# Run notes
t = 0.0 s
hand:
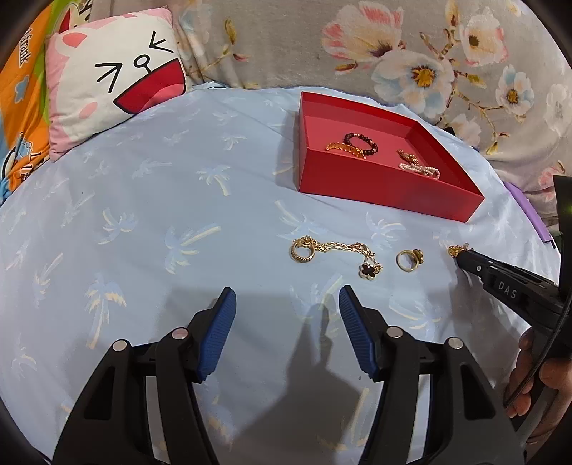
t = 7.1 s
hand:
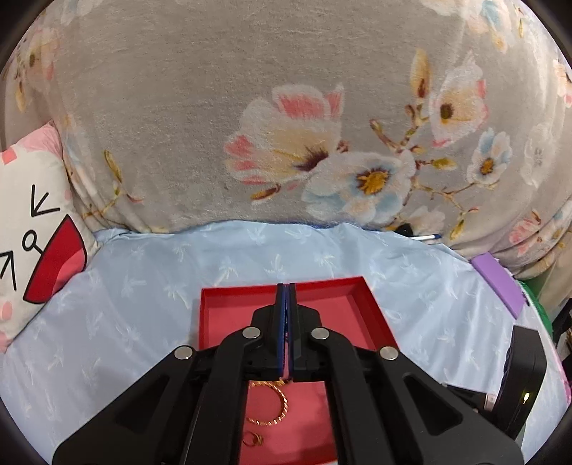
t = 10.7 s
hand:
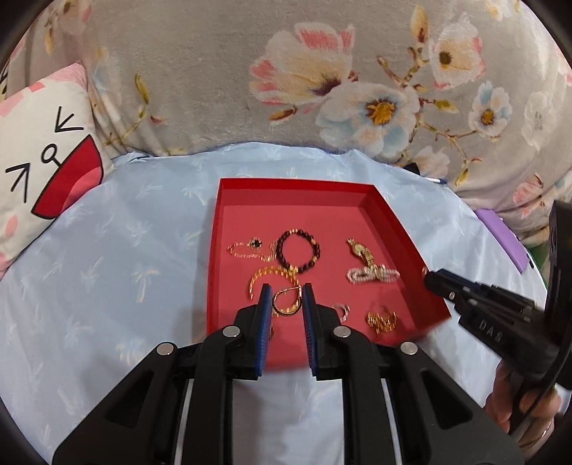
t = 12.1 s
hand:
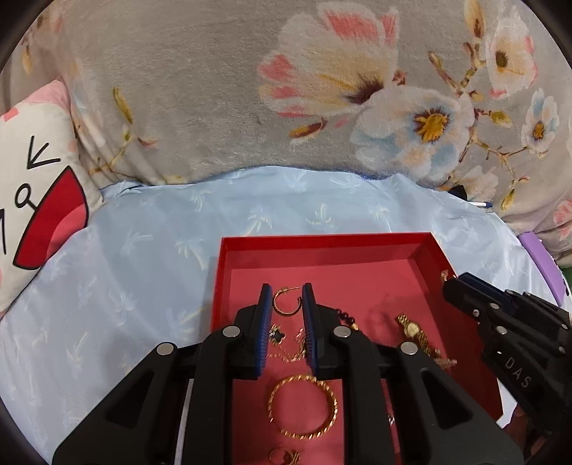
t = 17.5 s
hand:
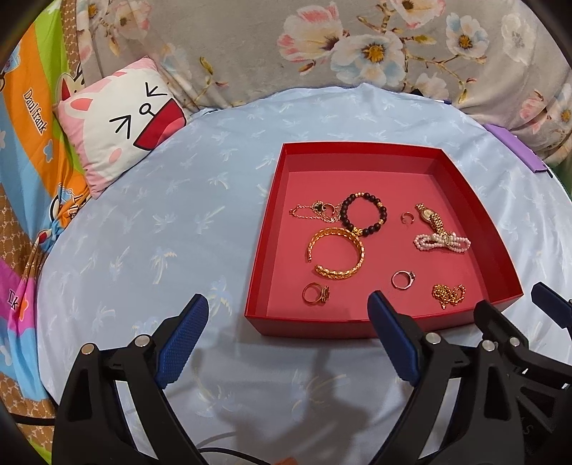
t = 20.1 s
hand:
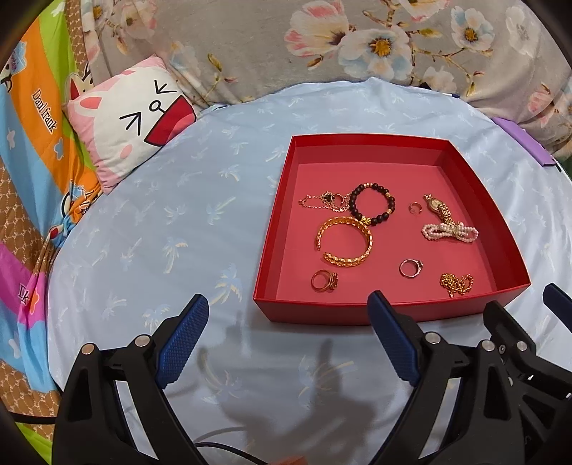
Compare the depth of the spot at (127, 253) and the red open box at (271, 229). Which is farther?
the spot at (127, 253)
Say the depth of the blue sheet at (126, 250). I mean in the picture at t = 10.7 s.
9.3 inches
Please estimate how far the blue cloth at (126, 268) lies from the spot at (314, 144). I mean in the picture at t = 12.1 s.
12.3 inches
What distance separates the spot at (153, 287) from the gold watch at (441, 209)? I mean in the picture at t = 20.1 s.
14.0 inches
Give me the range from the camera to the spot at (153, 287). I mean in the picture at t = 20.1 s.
8.8 inches
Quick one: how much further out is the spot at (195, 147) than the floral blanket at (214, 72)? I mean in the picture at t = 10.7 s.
4.9 inches
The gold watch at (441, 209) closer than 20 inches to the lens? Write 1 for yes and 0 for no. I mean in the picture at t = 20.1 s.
1
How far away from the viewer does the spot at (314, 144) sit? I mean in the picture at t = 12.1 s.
12.4 inches
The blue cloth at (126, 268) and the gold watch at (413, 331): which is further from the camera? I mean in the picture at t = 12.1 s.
the blue cloth
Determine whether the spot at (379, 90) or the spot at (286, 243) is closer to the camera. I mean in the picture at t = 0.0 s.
the spot at (286, 243)
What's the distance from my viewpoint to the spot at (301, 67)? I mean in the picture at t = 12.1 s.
8.5 inches
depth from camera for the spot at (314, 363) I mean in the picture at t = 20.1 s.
6.0 inches
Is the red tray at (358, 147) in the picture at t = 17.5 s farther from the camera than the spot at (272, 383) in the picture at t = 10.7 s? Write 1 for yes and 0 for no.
1
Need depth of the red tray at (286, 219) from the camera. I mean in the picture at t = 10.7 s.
12.6 inches
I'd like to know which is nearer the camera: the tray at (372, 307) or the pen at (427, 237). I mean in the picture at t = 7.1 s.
the tray
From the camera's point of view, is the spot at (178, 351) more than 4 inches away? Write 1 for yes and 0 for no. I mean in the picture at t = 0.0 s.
0
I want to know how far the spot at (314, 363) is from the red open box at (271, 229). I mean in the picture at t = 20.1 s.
4.6 inches
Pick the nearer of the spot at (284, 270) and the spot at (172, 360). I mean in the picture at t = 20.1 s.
the spot at (172, 360)
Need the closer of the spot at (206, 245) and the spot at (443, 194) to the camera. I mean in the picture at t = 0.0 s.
the spot at (206, 245)
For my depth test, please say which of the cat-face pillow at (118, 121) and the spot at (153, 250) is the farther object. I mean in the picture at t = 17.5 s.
the cat-face pillow at (118, 121)
